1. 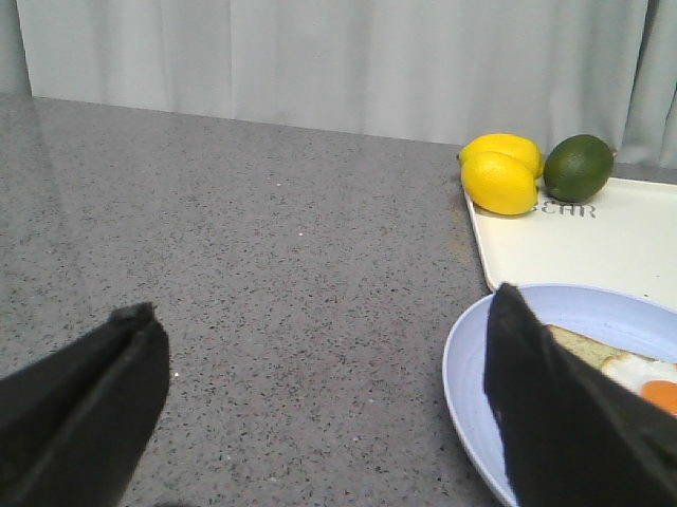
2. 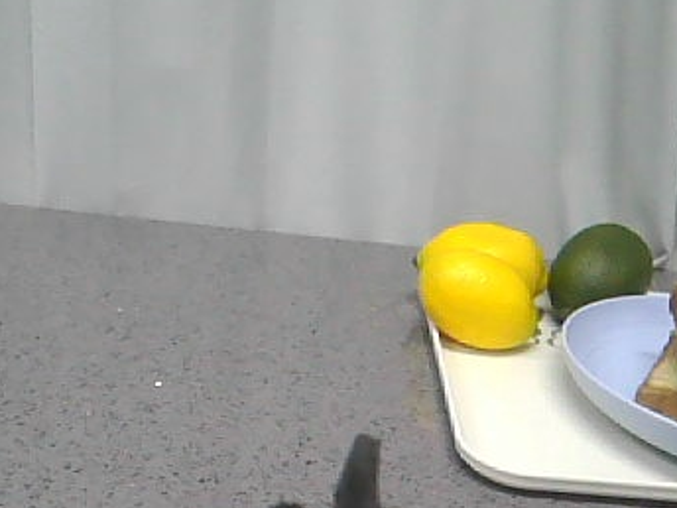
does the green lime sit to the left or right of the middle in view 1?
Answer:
right
